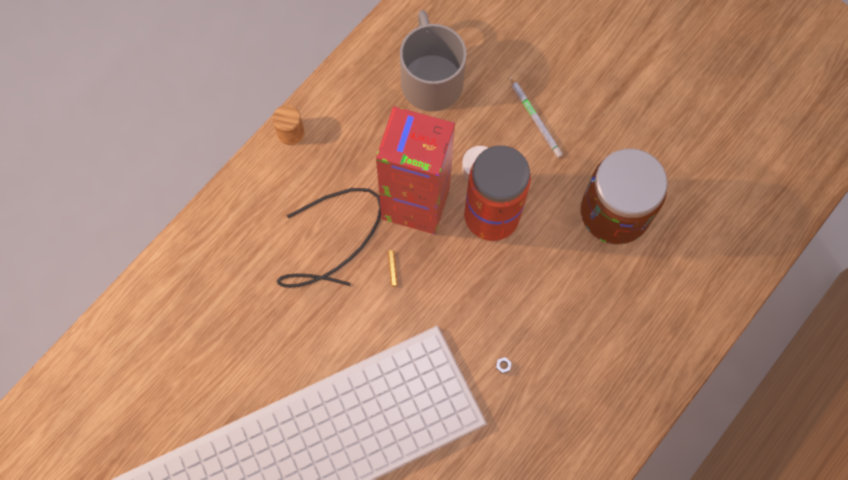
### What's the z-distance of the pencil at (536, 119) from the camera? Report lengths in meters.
~1.32 m

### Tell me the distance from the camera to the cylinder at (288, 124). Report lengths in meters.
~1.28 m

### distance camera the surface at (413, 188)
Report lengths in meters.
~1.15 m

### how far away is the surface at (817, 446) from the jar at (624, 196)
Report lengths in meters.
~0.38 m

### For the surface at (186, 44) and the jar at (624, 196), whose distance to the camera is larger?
the surface at (186, 44)

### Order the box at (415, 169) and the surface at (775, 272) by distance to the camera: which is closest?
the box at (415, 169)

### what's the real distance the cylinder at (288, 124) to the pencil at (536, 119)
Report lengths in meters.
~0.31 m

